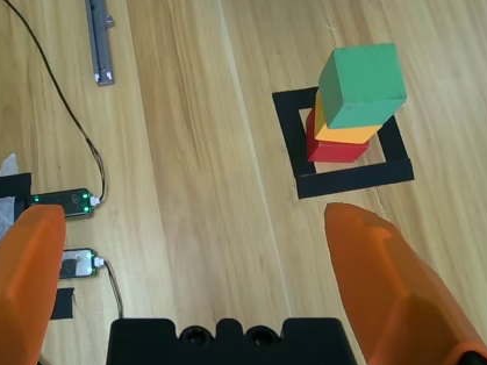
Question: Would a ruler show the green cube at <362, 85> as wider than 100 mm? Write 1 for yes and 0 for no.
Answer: 0

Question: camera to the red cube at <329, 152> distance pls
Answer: 378 mm

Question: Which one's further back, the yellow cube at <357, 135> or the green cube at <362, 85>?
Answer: the yellow cube

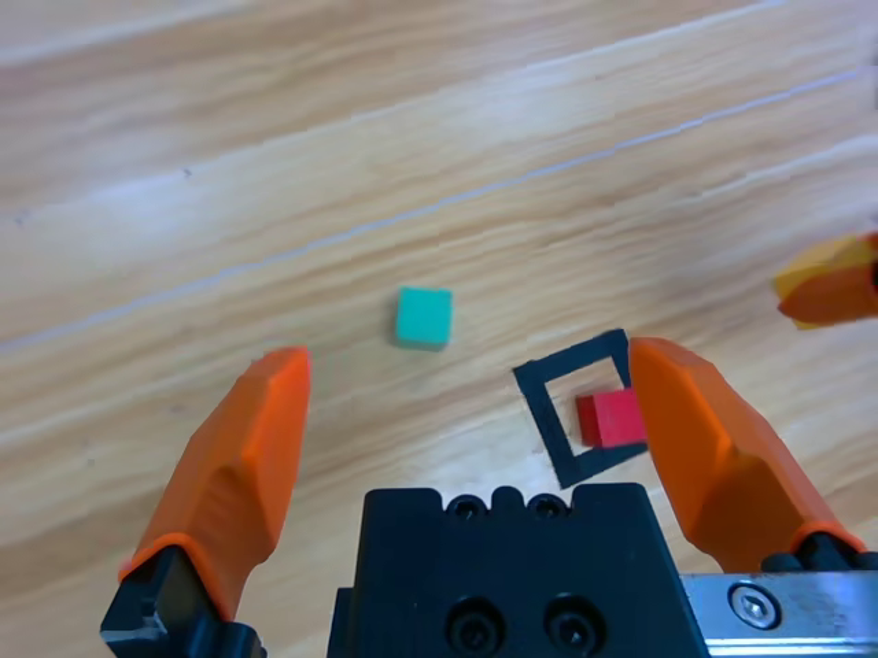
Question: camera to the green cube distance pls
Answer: 404 mm

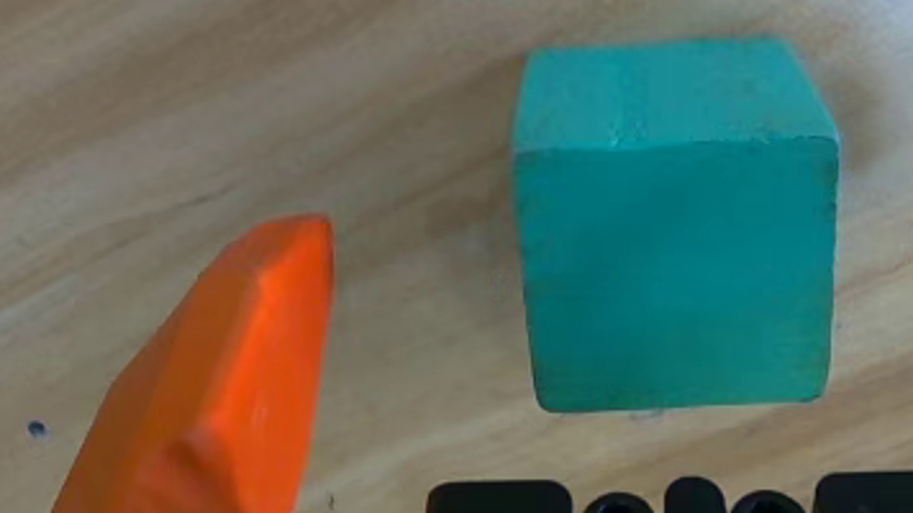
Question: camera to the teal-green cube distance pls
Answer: 124 mm

